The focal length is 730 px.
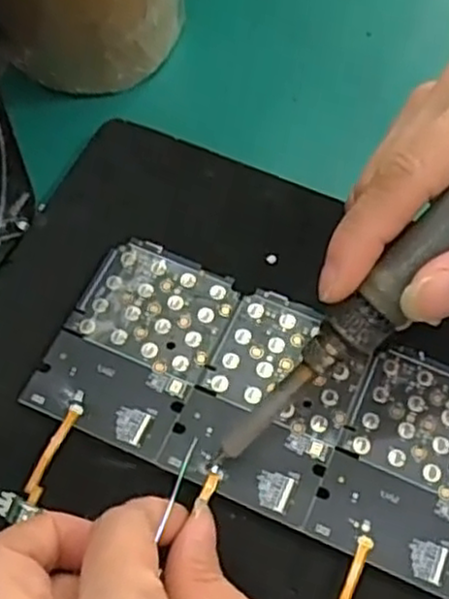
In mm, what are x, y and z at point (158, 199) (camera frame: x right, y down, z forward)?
(-28, -42, 308)

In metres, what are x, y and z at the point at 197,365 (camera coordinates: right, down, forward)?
(-0.010, 0.025, 0.272)

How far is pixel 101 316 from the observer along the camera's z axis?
0.281m

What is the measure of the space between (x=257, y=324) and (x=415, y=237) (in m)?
0.084

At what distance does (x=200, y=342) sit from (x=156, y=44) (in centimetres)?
15.4

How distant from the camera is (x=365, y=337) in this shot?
0.728 feet

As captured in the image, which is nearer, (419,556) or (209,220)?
(419,556)

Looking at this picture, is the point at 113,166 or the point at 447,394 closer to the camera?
the point at 447,394

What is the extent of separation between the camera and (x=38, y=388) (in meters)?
0.268

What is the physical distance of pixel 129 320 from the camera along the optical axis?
11.03 inches

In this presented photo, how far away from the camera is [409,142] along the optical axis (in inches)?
8.58

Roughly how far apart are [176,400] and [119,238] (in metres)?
0.075

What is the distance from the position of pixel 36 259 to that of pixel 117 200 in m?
0.042

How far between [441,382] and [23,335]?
6.27 inches

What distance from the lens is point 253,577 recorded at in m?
0.244

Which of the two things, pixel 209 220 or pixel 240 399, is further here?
pixel 209 220

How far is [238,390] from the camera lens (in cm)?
26.8

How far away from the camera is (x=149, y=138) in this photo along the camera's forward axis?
0.329 metres

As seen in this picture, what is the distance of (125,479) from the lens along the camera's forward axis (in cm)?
25.1

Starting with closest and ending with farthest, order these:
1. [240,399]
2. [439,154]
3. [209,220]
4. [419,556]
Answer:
[439,154] → [419,556] → [240,399] → [209,220]

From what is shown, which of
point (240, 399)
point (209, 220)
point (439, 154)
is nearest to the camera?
point (439, 154)

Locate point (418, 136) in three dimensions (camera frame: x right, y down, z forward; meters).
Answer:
(0.058, -0.048, 0.217)

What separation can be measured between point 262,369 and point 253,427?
3.4 centimetres
